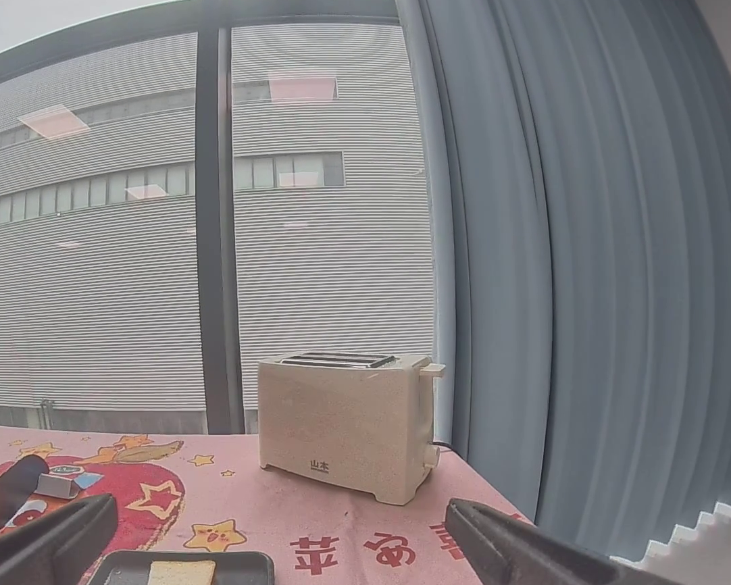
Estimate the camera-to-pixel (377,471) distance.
roughly 38.5cm
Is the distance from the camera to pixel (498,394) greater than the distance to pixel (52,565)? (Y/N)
Y
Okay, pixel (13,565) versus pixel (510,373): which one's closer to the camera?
pixel (13,565)
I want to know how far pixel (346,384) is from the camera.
roughly 41.1cm
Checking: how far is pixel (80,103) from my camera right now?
roughly 84.5cm
